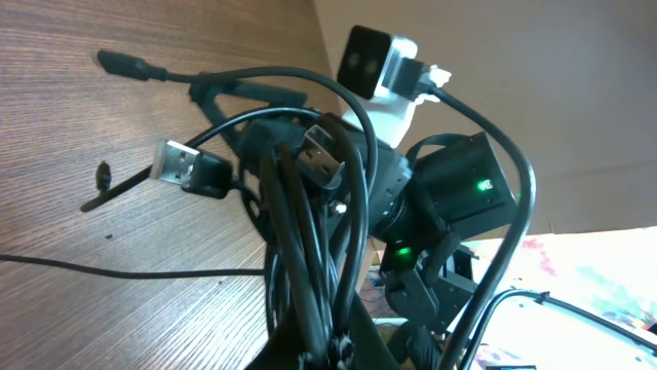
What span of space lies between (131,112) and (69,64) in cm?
5.9

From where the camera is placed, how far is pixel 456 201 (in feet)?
0.812

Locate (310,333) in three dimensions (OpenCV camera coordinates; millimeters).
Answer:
(-4, 30, 68)

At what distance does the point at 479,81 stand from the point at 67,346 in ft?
2.632

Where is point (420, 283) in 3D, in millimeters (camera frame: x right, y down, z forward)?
(74, 78, 269)

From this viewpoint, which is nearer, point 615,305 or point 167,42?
point 167,42

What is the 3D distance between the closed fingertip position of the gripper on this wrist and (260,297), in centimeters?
38.3

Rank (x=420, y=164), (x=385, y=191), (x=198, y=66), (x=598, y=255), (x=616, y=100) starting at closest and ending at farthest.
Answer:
(x=385, y=191) < (x=420, y=164) < (x=198, y=66) < (x=616, y=100) < (x=598, y=255)

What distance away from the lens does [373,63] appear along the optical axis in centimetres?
20.5

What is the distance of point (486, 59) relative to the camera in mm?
717

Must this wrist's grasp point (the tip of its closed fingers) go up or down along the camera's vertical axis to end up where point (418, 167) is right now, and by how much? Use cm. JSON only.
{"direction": "up", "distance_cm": 4.9}

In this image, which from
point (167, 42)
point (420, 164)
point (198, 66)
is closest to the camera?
point (420, 164)

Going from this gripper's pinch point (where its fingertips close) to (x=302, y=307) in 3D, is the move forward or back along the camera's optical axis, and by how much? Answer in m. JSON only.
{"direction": "back", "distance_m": 0.024}

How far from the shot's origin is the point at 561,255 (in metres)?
2.126

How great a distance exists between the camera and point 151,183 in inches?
12.64

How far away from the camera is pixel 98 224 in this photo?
27.0cm

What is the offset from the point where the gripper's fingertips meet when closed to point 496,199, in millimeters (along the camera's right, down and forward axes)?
(121, -24, 143)

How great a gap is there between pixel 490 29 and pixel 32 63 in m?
0.758

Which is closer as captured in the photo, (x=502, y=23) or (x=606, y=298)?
(x=502, y=23)

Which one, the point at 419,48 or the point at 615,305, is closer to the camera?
the point at 419,48

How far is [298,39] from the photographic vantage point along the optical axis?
2.220ft

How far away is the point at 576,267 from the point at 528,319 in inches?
92.48

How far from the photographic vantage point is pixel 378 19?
0.763m

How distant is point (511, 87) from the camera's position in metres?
0.719

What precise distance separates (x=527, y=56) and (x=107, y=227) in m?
0.791

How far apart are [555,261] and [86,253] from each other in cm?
255.7

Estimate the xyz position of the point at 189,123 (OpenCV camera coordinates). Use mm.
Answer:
(-159, -70, 376)
